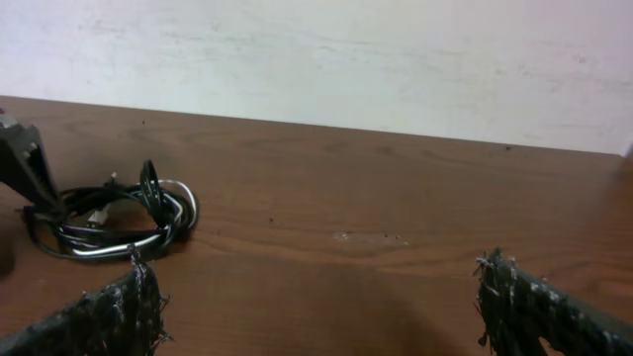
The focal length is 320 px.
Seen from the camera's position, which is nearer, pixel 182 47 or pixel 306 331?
pixel 306 331

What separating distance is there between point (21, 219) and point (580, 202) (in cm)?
68.8

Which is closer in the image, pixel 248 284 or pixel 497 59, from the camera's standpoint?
pixel 248 284

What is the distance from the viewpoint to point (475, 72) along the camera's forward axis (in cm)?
52.7

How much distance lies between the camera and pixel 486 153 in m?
0.54

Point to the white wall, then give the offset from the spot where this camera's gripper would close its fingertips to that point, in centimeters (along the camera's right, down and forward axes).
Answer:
(397,59), offset (13.8, -22.7, 43.1)

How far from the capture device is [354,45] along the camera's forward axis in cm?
52.1

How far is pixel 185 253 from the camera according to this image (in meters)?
0.32

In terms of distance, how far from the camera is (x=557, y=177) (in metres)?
0.49

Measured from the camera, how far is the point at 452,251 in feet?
1.12

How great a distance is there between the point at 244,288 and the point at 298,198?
146mm

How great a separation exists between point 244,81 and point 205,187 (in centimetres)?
23.9

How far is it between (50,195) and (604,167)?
29.35 inches

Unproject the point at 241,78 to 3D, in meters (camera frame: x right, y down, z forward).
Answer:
(-0.126, -0.172, 0.563)

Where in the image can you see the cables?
(109, 222)

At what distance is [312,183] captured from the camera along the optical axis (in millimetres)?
435

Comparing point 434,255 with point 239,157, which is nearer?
point 434,255

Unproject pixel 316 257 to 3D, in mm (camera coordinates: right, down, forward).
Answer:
(3, 81, 321)

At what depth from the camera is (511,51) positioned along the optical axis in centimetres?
50.7
